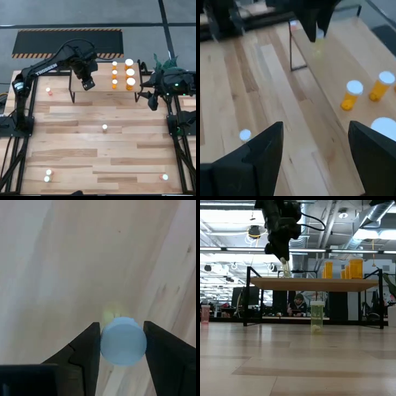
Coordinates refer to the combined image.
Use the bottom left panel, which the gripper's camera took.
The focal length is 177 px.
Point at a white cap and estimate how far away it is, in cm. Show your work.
Location: (122, 342)
Endpoints: (123, 317), (123, 365)
Apparent size = 365 - 317 = 48 px
True size ≈ 2.6 cm
Distance = focal length · true size / apparent size = 177 · 2.6 / 48 = 9.6 cm
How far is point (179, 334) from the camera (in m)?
0.333
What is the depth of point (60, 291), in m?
0.156
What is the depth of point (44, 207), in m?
0.150
